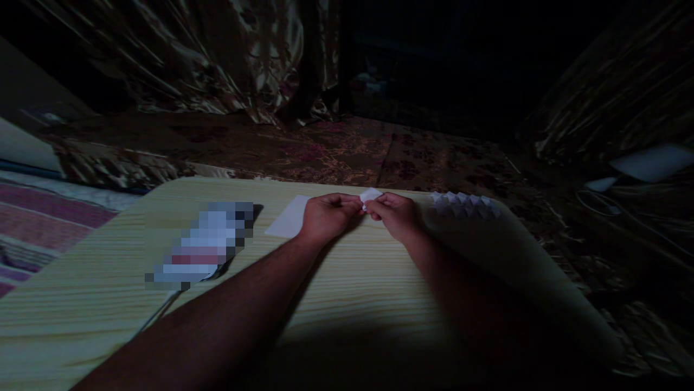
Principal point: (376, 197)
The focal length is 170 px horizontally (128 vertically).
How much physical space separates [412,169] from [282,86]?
2.705 ft

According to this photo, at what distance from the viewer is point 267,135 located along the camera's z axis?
0.859 metres

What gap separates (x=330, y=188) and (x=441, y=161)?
77.3cm

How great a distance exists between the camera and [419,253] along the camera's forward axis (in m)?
0.262

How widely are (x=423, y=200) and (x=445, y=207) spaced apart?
0.057 metres

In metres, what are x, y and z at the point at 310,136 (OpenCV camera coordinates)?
(-0.354, -0.433, 0.924)

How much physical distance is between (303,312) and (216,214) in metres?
0.234

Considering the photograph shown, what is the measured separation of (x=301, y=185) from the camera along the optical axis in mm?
410

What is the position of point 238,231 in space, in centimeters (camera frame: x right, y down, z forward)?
(-24.1, 8.1, 30.1)

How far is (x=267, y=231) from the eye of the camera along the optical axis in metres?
0.300

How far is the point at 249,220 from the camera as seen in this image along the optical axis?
12.29 inches

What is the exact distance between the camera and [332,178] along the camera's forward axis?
69.3 cm

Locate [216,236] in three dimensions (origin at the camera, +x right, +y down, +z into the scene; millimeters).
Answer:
(-255, 83, 273)

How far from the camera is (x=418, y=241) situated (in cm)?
26.6

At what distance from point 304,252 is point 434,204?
1.022 feet

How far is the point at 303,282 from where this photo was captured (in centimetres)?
23.5

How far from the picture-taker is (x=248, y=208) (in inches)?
12.35

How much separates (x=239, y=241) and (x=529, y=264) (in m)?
0.523
